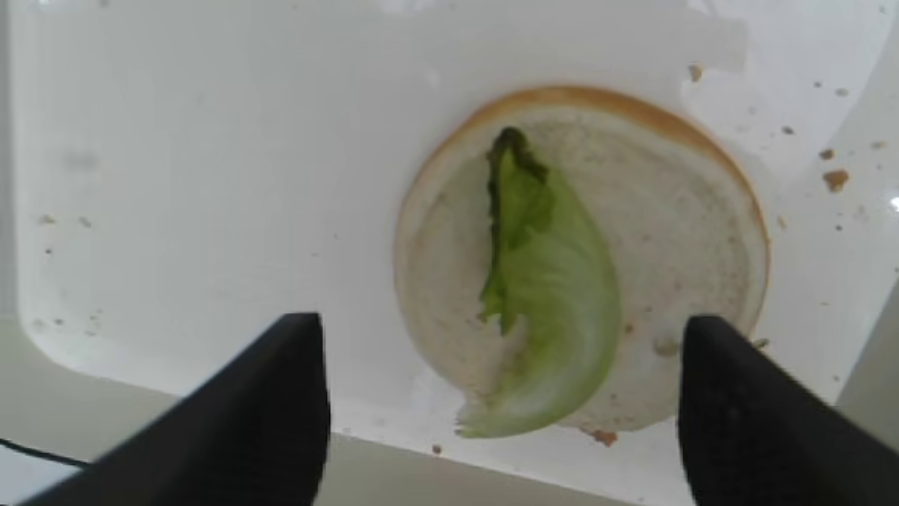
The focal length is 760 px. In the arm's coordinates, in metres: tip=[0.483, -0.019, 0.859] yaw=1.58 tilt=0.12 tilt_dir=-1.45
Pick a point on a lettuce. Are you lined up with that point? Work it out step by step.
Lettuce: at (550, 299)
Going straight down, the gripper lands at: (535, 197)
Offset right in the image ≈ 0.005 m
Offset up in the image ≈ -0.028 m
Image right, in the arm's axes = (cos(yaw), sin(yaw)) = (cos(1.58), sin(1.58)) = (-0.009, 1.000)
Image up, in the arm's axes = (-sin(yaw), cos(yaw)) = (-1.000, -0.009)
Move = offset right * image right + offset up * image up = 0.005 * (-0.009, 1.000) + (-0.028) * (-1.000, -0.009) = (0.028, 0.005) m
Goal = tip + move = (0.483, -0.019) + (0.028, 0.005) = (0.511, -0.014) m
Length of the move = sqrt(0.028^2 + 0.005^2) = 0.028 m
Lined up (within 0.02 m)? 0.028 >= 0.02, so no
